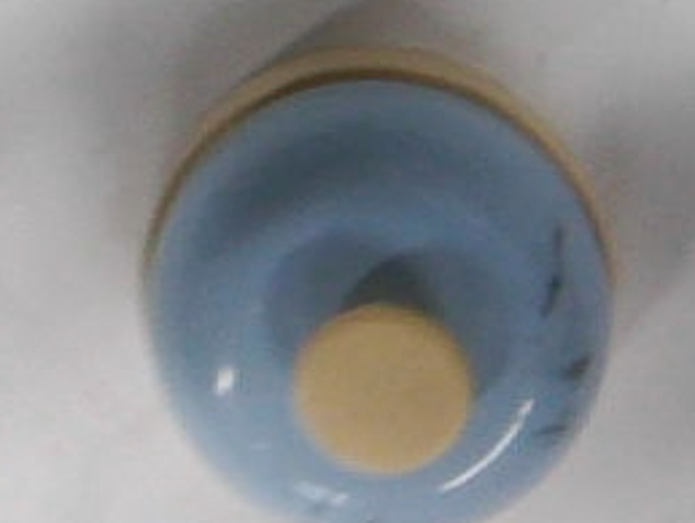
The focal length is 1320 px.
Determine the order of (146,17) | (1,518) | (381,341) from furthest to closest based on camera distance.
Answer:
(1,518) → (146,17) → (381,341)

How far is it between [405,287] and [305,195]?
0.017 meters

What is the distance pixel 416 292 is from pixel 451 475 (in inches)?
0.95

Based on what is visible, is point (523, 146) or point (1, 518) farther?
point (1, 518)

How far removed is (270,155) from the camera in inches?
6.28

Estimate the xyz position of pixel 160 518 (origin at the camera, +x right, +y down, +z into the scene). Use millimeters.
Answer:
(-27, 37, 202)

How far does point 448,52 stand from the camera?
180 mm

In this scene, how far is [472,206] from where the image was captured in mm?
152

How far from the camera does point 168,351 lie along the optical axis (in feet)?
0.539

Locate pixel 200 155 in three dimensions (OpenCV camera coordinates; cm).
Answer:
(-1.9, -1.4, 17.1)

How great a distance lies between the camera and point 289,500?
16.6cm

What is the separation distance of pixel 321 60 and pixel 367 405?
50mm

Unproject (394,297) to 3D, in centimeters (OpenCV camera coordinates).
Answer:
(0.5, 0.4, 15.0)

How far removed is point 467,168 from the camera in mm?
154

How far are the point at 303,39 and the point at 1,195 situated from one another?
48 mm

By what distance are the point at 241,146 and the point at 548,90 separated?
46 mm

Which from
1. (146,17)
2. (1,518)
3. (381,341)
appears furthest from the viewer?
(1,518)

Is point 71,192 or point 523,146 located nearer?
point 523,146

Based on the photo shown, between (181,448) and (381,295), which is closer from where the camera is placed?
(381,295)

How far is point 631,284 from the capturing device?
0.625 feet

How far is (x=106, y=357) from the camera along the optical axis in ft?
0.638

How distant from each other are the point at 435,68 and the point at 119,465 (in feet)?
0.246

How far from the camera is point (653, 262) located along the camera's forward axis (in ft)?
0.622
